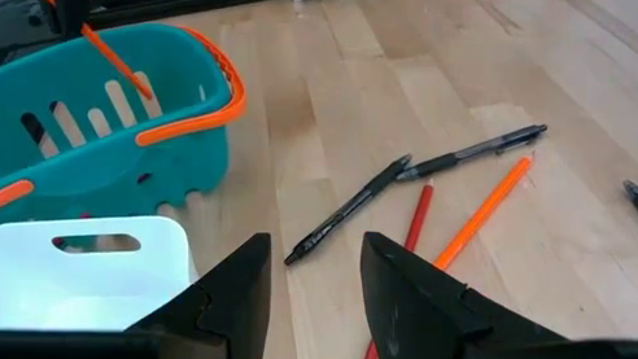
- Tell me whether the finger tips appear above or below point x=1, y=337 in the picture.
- above
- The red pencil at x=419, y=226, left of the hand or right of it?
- right
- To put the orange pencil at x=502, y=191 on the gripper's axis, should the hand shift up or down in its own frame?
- down
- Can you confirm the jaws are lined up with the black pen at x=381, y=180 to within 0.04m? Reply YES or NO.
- NO
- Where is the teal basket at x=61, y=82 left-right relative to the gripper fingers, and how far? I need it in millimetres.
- 206mm to the left
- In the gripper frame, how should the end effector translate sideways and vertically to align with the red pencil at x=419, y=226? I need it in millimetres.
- 92mm to the right, 83mm down
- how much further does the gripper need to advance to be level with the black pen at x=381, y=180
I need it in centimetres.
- approximately 22.0cm
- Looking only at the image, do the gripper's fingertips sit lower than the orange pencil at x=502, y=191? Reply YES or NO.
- YES
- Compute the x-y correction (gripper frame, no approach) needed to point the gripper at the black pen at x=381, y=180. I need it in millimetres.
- 71mm to the right, 62mm down
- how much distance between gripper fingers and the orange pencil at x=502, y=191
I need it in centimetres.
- approximately 26.6cm
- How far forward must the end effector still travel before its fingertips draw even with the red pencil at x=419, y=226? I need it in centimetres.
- approximately 18.1cm
